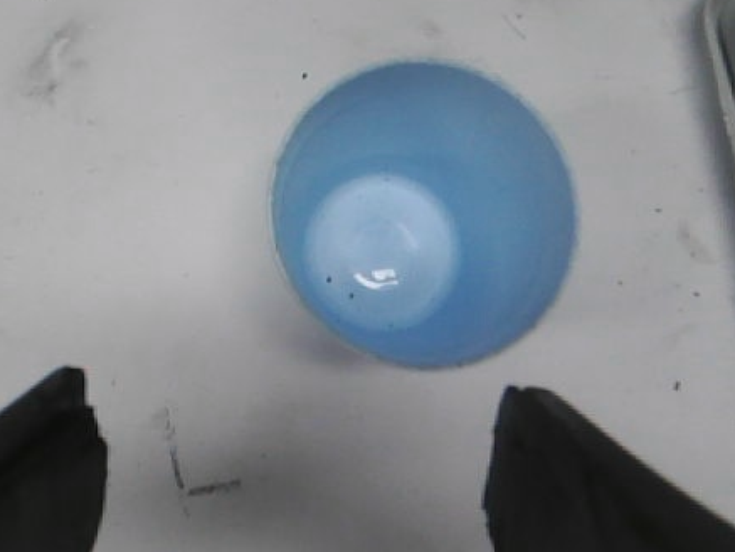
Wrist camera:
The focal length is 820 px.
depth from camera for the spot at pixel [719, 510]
28.3 centimeters
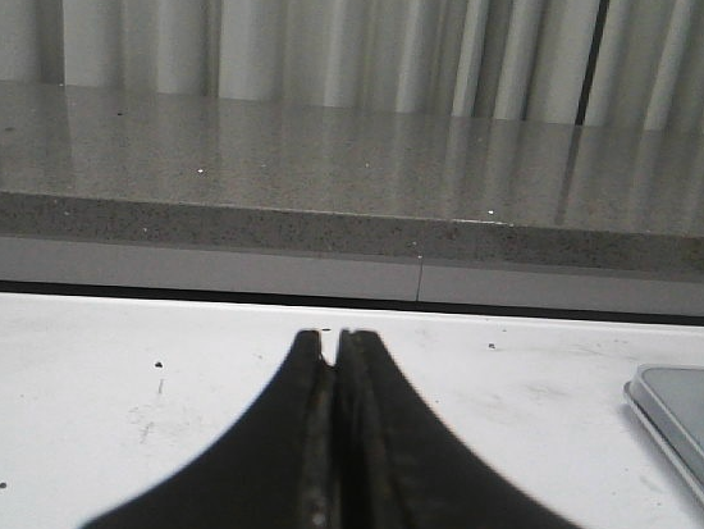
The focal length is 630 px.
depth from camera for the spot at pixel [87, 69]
108.6 centimeters
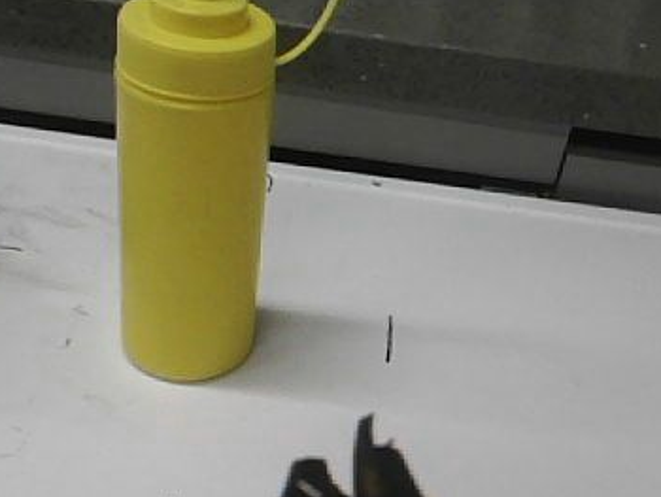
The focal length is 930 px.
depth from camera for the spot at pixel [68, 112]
61.6 centimeters
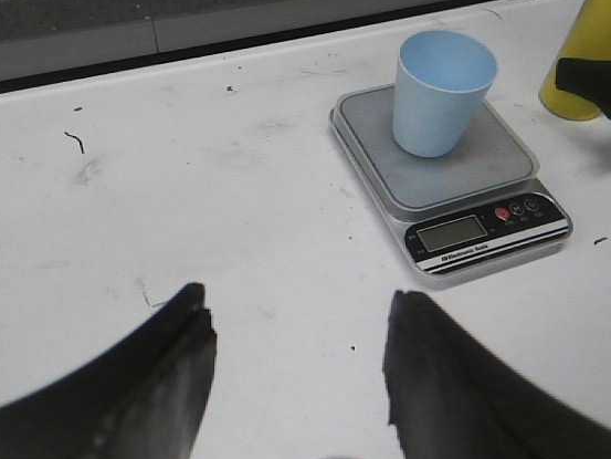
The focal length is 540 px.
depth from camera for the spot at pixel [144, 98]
53.7 centimeters
